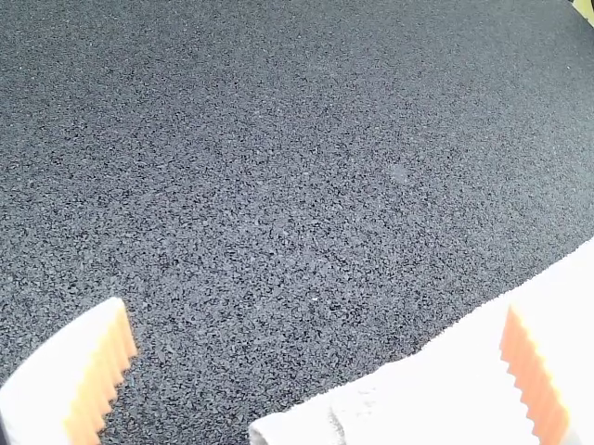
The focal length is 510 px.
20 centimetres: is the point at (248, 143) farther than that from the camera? yes
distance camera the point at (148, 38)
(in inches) The camera is 11.7 inches from the point at (148, 38).
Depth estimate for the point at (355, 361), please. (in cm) I'd estimate 22.1 centimetres.
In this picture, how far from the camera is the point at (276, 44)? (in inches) I'd estimate 13.1 inches.
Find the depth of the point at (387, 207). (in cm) Depth: 27.9 centimetres.
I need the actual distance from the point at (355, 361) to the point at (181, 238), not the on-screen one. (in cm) approx 9.6 centimetres
